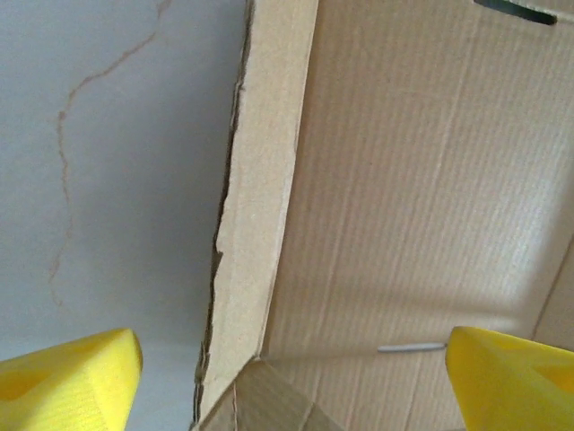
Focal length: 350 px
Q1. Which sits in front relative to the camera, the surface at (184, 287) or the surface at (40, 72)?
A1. the surface at (40, 72)

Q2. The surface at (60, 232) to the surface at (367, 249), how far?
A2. 4.5 in

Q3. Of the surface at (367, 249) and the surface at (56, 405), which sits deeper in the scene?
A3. the surface at (367, 249)

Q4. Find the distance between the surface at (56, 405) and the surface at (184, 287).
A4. 2.7 in

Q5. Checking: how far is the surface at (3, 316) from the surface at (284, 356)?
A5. 4.0 in

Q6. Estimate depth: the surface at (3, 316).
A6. 4.6 in

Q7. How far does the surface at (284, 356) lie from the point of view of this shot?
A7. 5.9 in

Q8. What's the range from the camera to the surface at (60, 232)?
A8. 4.5 in

